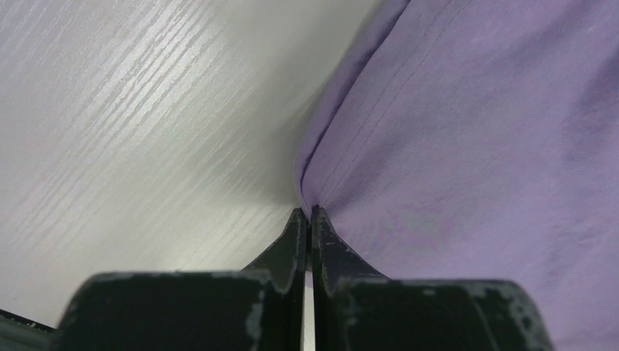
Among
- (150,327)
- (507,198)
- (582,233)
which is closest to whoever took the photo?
(150,327)

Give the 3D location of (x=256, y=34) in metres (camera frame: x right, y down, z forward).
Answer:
(-0.023, -0.056, 0.124)

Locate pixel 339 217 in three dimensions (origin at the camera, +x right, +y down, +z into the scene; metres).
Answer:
(0.013, 0.021, 0.161)

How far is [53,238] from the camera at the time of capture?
14.2cm

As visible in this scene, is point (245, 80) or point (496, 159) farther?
point (496, 159)

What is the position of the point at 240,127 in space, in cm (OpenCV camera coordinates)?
(-3.2, -2.2, 13.8)

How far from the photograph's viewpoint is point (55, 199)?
0.444ft

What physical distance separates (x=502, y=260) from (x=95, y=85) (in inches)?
9.13

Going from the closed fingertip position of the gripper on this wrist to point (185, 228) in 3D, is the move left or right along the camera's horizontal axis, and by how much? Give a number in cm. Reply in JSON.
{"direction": "left", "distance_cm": 6.1}

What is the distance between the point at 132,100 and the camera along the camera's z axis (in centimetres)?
12.5

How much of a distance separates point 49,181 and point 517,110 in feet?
0.71

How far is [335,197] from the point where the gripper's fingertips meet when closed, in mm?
16

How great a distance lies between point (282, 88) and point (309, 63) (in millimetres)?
15

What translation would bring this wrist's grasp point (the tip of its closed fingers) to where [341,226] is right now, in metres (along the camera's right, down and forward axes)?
(0.016, 0.007, 0.015)

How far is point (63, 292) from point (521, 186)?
246 mm

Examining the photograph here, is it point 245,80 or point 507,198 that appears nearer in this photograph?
point 245,80

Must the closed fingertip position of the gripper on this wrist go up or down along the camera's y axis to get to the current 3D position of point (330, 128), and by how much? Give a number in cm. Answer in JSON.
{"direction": "up", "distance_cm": 4.0}

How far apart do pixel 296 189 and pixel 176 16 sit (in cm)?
8.6

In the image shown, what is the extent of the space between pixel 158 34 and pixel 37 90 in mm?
50

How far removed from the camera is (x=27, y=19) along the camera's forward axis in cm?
10.9

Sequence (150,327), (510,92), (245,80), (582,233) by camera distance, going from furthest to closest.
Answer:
(582,233) > (510,92) > (245,80) > (150,327)

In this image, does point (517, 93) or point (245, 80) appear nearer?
point (245, 80)

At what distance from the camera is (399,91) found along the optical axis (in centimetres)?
14.2

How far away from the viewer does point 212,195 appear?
148mm

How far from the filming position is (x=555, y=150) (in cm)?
16.9

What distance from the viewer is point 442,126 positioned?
0.498 ft

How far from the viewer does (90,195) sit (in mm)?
137
